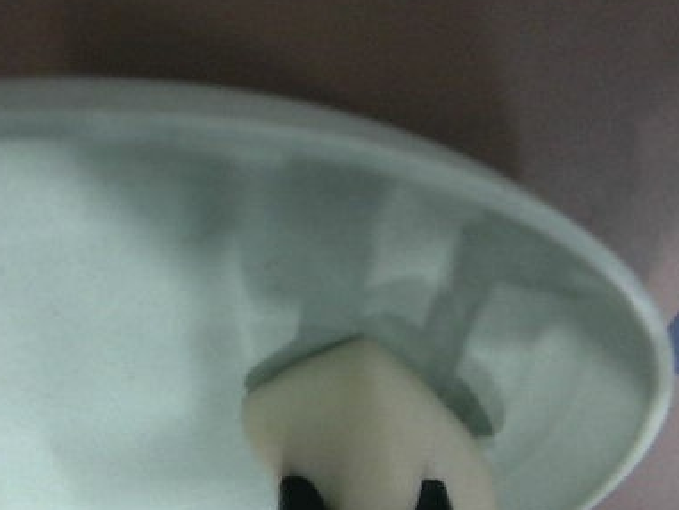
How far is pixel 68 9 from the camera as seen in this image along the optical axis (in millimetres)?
94

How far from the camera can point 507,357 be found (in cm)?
16.1

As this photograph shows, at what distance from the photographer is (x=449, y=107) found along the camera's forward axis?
11.7cm

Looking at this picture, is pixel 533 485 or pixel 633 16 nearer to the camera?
pixel 633 16

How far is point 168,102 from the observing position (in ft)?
0.333

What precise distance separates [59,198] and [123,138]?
16 millimetres

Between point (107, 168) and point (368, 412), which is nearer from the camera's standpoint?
point (107, 168)

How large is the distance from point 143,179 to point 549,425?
103mm

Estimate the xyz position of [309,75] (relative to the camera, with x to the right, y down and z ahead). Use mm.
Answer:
(-4, -24, 108)

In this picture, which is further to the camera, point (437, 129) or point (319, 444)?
point (319, 444)

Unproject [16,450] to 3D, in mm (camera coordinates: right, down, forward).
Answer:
(-67, 40, 168)

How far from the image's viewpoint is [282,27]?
0.333 ft

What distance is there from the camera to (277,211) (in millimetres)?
123

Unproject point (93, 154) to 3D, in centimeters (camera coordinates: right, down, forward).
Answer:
(-3.2, -1.3, 10.7)

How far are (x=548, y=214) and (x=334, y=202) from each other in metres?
0.032

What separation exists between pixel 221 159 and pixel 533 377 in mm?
84

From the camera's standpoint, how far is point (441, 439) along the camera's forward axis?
0.164 m

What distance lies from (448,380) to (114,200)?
8.4cm

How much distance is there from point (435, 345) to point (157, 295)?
0.056m

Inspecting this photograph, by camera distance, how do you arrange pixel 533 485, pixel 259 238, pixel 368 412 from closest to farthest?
pixel 259 238 < pixel 368 412 < pixel 533 485

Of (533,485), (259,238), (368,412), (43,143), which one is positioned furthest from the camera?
(533,485)

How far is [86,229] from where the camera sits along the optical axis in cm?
12.0

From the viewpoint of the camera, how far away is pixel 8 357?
0.142 m
